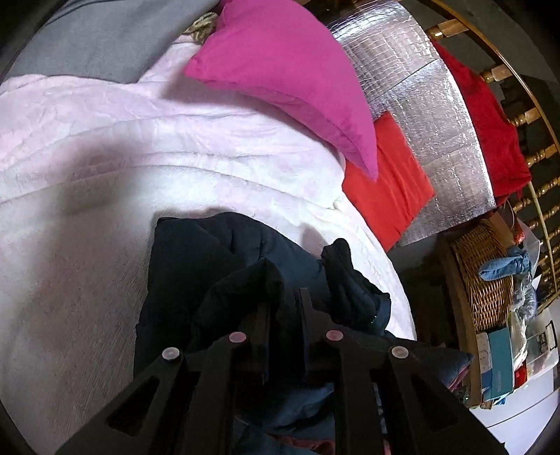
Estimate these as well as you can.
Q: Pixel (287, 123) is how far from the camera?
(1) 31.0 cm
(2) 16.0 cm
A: (1)
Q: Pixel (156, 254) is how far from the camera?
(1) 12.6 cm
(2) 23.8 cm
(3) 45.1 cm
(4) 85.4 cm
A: (1)
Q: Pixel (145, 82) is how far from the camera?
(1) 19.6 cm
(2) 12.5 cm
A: (1)
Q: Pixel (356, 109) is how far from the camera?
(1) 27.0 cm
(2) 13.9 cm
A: (1)
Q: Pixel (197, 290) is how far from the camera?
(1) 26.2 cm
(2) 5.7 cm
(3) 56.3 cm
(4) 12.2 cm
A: (4)
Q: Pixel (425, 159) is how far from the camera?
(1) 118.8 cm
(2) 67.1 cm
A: (2)
